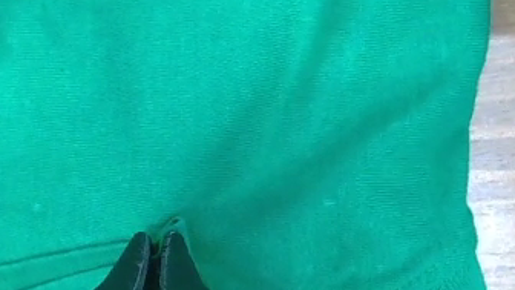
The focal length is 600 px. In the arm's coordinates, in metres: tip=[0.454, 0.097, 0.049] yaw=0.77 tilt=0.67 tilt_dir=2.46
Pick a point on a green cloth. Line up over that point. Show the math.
Green cloth: pixel (5, 34)
Spot straight below the gripper: (170, 215)
Offset right in the image ≈ -0.047 m
Offset up in the image ≈ 0.052 m
Image right, in the arm's axes = (cos(yaw), sin(yaw)) = (cos(0.77), sin(0.77)) = (0.718, 0.696)
Image up, in the arm's axes = (-sin(yaw), cos(yaw)) = (-0.696, 0.718)
Move = offset right * image right + offset up * image up = -0.047 * (0.718, 0.696) + 0.052 * (-0.696, 0.718) = (-0.070, 0.005) m
New position = tip + move = (0.454, 0.097) + (-0.070, 0.005) = (0.384, 0.102) m
Distance to move = sqrt((-0.070)^2 + 0.005^2) = 0.070 m
Lined up before the move (within 0.02 m)? 0.070 >= 0.02, so no
